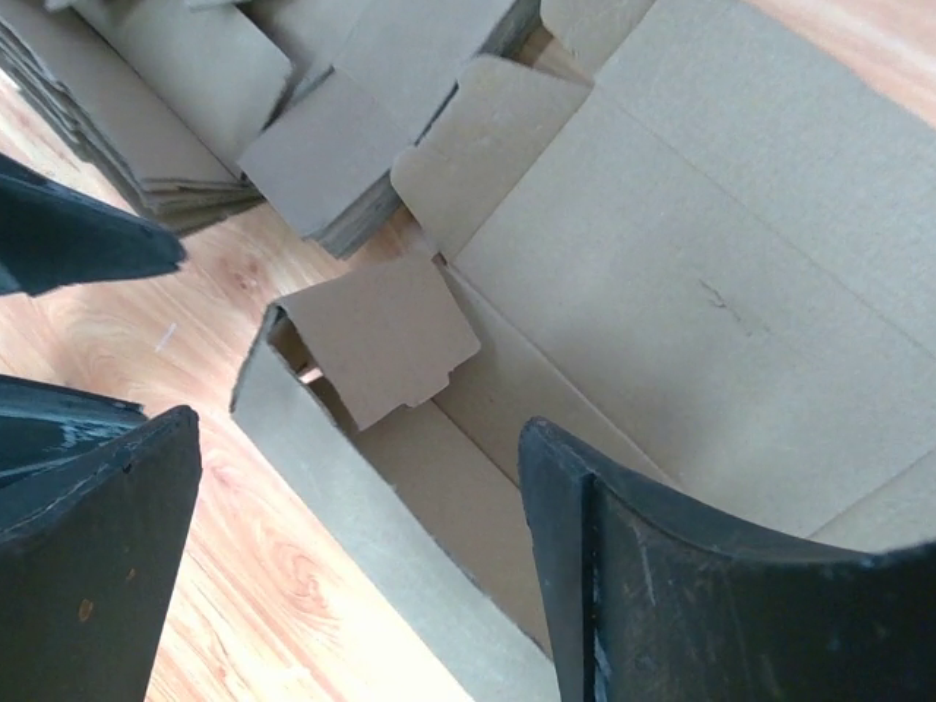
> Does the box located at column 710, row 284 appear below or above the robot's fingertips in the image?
above
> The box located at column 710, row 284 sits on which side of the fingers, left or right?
right
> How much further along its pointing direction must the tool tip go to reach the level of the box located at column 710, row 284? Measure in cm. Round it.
8 centimetres
